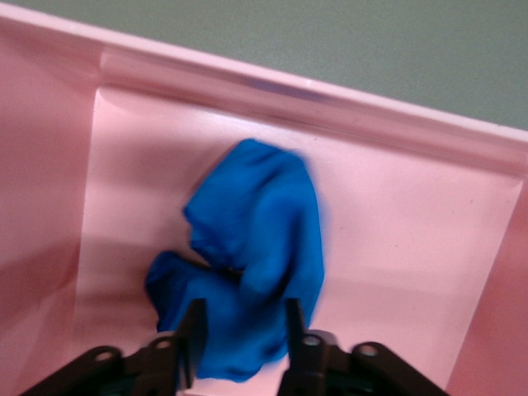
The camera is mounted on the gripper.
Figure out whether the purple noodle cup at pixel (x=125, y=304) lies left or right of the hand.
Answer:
There isn't a purple noodle cup in this view.
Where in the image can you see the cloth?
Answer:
(x=243, y=309)
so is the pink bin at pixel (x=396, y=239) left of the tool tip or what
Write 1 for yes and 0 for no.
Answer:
0
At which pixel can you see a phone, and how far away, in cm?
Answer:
I don't see the phone anywhere in the frame.
